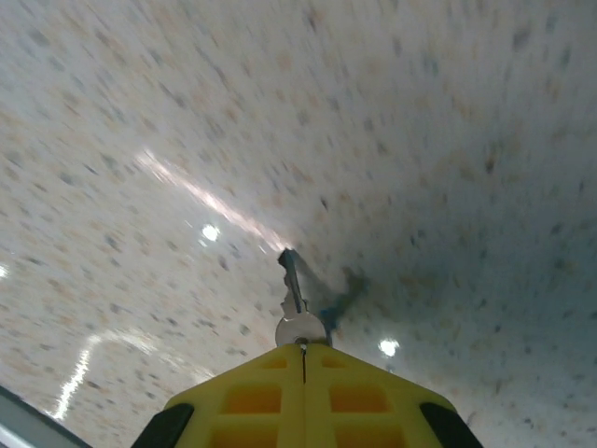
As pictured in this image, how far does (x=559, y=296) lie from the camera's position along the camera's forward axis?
0.090 m

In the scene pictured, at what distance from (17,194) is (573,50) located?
158 mm

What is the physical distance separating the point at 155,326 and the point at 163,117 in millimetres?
68

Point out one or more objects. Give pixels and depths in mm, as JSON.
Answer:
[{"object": "key", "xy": [293, 294], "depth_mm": 102}]

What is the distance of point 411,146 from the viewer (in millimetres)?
88

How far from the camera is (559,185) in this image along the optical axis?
8.3cm

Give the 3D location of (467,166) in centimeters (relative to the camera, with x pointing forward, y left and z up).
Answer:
(8.7, -4.0, 1.5)

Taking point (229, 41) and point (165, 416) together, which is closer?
point (165, 416)

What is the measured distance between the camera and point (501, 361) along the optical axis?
0.099 meters

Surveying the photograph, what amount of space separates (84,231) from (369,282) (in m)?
0.092

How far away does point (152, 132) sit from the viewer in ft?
0.334

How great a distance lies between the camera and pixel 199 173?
0.102 metres

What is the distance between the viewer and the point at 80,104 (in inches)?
4.11

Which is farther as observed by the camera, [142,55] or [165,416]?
[142,55]

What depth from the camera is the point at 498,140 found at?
83 mm

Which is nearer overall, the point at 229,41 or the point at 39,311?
the point at 229,41

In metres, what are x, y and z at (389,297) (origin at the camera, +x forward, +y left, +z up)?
(0.101, -0.025, -0.019)
